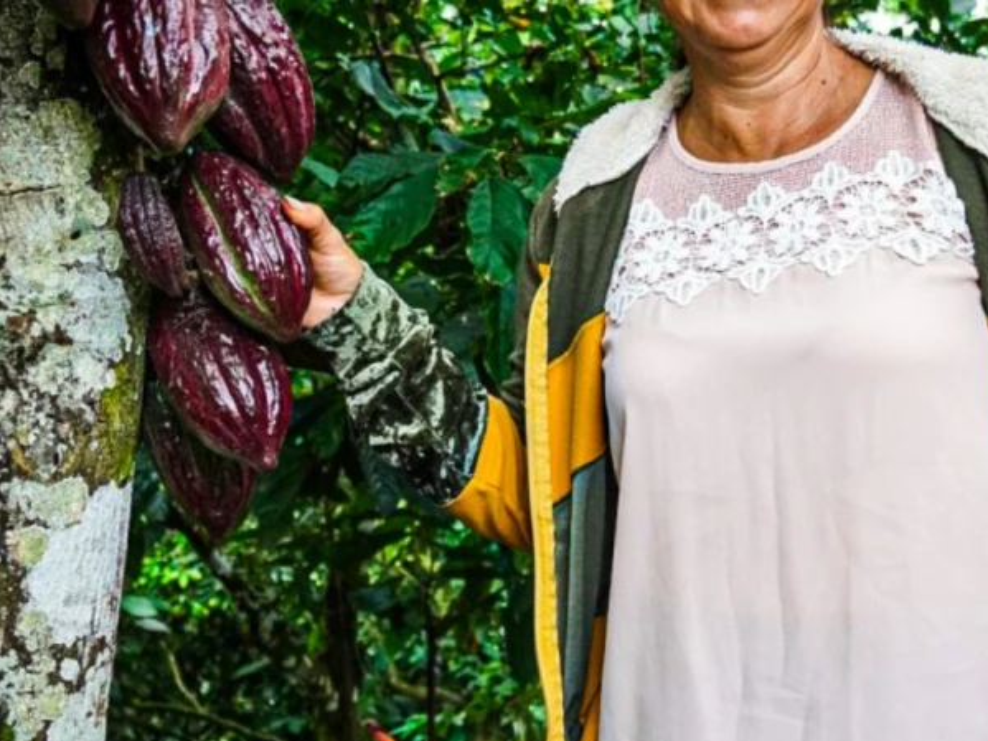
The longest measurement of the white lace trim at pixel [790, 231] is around 0.3 m.
